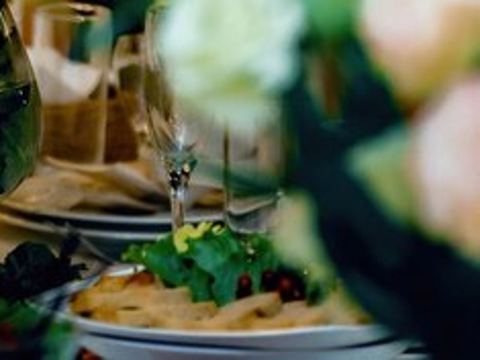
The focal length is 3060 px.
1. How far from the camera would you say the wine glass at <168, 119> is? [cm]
Looks like 253.8 centimetres.
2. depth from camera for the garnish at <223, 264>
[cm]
About 222.4 centimetres.
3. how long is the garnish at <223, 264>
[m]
I'd say 0.150 metres.
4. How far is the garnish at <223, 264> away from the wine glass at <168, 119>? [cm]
About 32.6 centimetres, straight-line.
